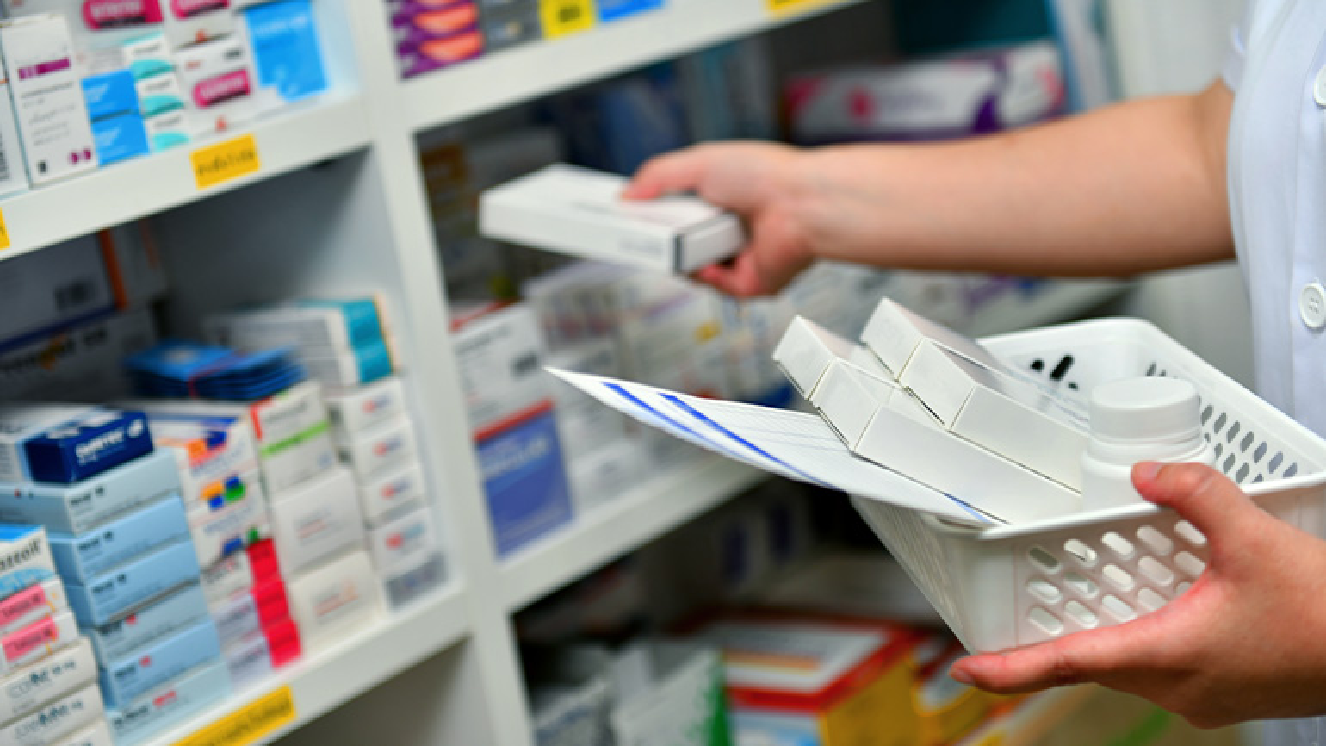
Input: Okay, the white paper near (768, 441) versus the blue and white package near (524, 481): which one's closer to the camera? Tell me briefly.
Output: The white paper, it seems.
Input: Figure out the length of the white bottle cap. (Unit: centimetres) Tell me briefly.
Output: My estimate is 3.8 centimeters.
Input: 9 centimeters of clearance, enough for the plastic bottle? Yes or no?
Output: Yes.
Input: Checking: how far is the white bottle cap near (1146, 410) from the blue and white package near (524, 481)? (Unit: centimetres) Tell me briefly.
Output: Straight line: 44.7 centimeters.
